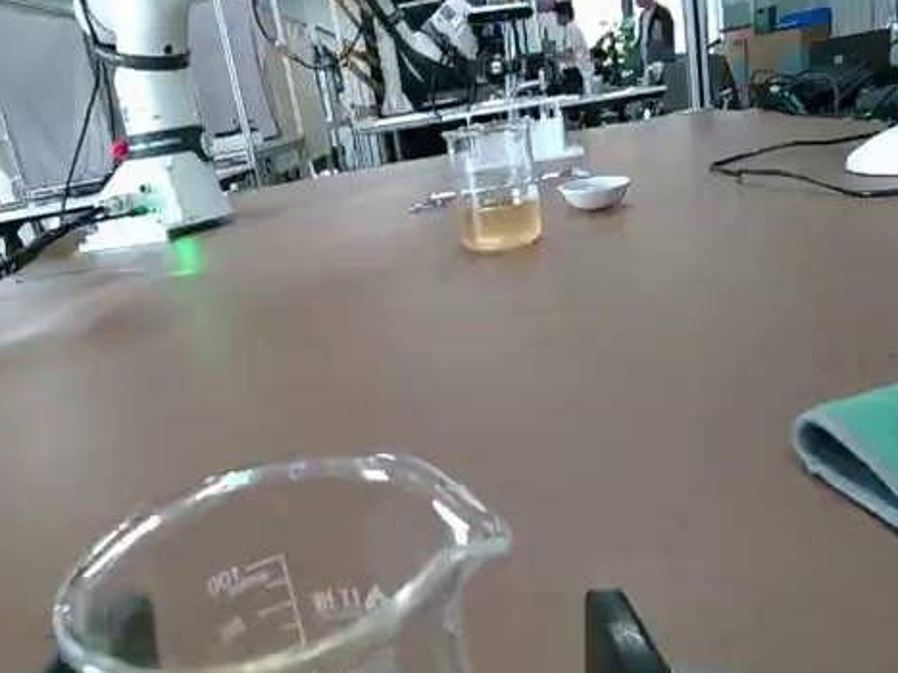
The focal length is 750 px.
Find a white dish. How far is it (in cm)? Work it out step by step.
Pixel: (589, 195)
Opposite edges: (562, 194), (625, 194)
Size in pixels = 625 - 562 = 63 px
Physical size: about 5.9 cm
Depth = focal length * physical size / size in pixels = 750 * 5.9 / 63 = 70.2 cm
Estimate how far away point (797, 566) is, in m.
0.192
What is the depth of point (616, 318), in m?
0.409
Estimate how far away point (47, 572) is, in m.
0.253
